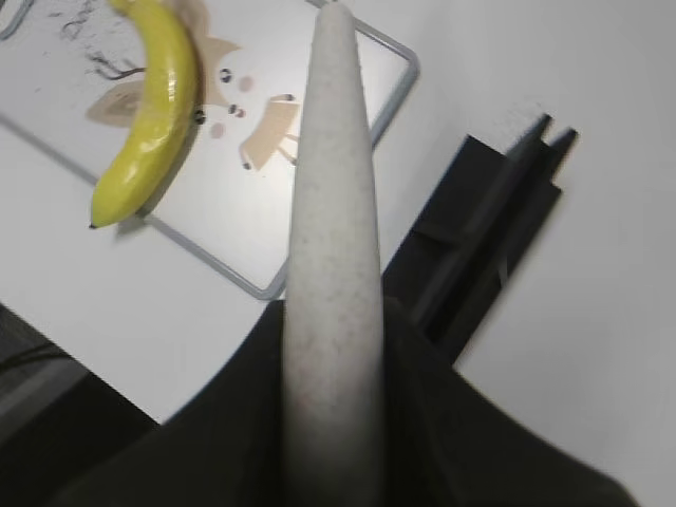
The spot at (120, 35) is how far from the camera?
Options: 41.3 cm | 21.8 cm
41.3 cm
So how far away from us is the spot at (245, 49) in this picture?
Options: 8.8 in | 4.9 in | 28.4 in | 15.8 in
15.8 in
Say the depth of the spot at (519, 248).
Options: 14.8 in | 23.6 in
14.8 in
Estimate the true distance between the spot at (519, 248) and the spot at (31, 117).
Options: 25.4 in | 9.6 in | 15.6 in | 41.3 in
15.6 in
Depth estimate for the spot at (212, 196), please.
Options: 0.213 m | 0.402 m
0.402 m
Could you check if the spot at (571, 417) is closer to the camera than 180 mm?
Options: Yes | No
No
